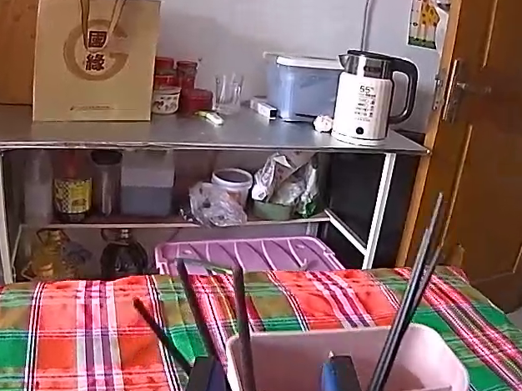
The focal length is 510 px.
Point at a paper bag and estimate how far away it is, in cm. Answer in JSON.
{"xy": [96, 48], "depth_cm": 114.6}
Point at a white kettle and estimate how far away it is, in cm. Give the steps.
Pixel: (364, 116)
Opposite edges: (371, 144), (380, 54)
Size in pixels = sqrt((380 - 371)**2 + (144 - 54)**2) = 90 px
True size ~ 23.7 cm
Distance = focal length * true size / size in pixels = 510 * 23.7 / 90 = 134.3 cm
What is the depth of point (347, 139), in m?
1.308
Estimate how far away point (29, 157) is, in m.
1.299
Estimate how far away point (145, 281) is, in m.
0.616
